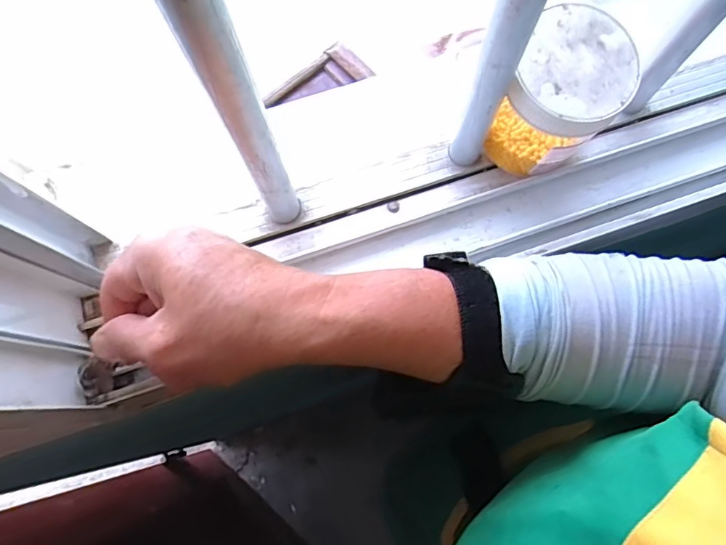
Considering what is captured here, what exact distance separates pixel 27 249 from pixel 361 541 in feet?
4.01

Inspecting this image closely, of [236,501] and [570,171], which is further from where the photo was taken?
[236,501]

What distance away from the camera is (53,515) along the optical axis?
2.089 feet

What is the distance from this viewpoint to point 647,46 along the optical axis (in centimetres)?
29.4

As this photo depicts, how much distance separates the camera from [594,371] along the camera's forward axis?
0.24 metres

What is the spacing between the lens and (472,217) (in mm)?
321

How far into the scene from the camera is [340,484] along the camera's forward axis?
1299 millimetres

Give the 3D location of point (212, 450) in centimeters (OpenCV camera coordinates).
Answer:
(-36.2, 42.9, 131.7)

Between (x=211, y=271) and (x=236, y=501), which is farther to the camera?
(x=236, y=501)

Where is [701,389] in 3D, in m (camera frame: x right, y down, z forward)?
(0.160, 0.055, 0.244)

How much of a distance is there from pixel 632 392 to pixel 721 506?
7.7cm

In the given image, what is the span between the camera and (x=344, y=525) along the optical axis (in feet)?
4.21

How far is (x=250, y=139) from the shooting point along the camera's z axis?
22.3 cm

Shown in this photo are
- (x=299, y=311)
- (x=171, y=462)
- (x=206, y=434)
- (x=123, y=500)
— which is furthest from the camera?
(x=206, y=434)

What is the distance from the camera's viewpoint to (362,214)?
327mm

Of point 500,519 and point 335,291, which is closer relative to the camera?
point 335,291

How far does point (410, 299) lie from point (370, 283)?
2.0cm

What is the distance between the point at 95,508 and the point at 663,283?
0.75 metres

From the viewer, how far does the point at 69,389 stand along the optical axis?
27.5 cm

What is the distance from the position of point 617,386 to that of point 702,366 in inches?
1.50

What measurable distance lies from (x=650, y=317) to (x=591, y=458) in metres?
0.07

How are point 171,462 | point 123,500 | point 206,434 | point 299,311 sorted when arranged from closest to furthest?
point 299,311 → point 123,500 → point 171,462 → point 206,434

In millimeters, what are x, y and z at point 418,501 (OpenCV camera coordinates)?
(75, 303, 710)
